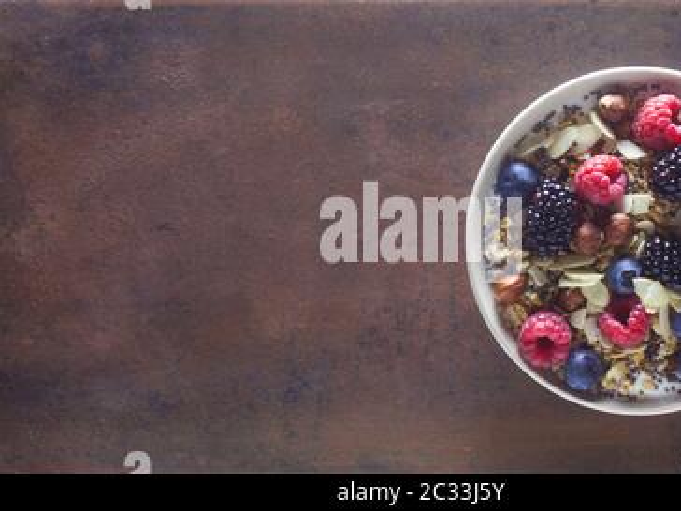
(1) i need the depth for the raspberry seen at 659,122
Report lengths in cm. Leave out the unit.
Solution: 58.5
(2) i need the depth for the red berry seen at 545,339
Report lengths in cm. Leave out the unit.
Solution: 59.6
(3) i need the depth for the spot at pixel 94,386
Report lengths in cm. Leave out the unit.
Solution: 65.7
